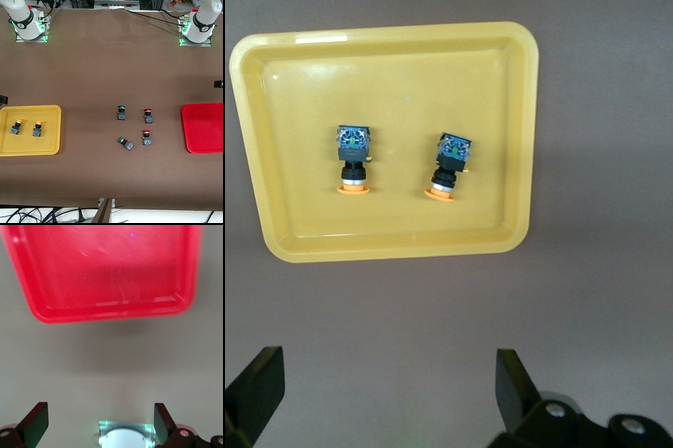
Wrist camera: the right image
Prompt: How much is the width of the tray seen at column 398, row 112?
a: 0.34 meters
b: 0.22 meters
Response: a

